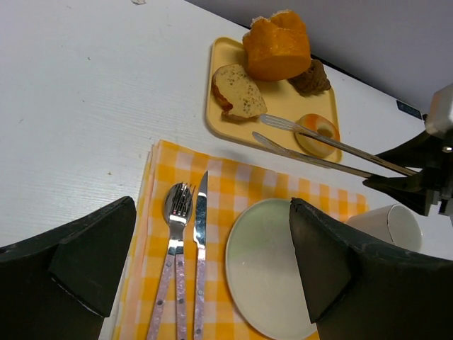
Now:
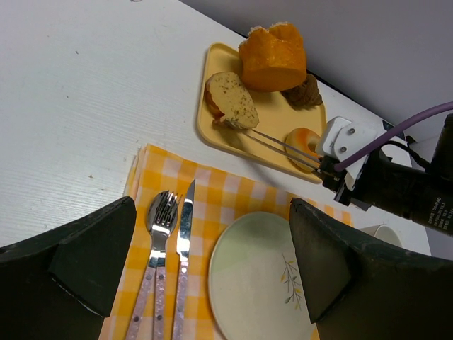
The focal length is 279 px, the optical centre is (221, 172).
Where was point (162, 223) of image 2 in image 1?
[178, 213]
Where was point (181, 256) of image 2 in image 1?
[198, 243]
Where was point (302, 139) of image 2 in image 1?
[312, 125]
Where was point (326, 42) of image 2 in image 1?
[331, 25]
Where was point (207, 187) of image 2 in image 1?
[219, 177]
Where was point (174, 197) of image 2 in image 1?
[188, 188]
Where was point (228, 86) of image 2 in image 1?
[234, 78]
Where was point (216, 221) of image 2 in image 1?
[230, 209]
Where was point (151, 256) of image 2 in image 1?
[170, 245]
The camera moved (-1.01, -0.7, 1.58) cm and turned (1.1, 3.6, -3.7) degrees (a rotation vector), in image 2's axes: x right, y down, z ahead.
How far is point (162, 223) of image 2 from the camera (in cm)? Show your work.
Match in image 1: (178, 213)
Lens distortion: small
Corrected for the turn = (178, 213) rotated by (-1.1, -3.6, 3.7) degrees = (157, 216)
Parallax in y = 216 − 223 = -7 px, too small to triangulate
Depth by eye ≈ 36.3 cm
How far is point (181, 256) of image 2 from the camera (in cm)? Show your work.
Match in image 1: (198, 243)
Lens distortion: small
Corrected for the turn = (198, 243) rotated by (-1.1, -3.6, 3.7) degrees = (175, 247)
Parallax in y = 247 − 256 = -9 px, too small to triangulate
Depth by eye ≈ 37.3 cm
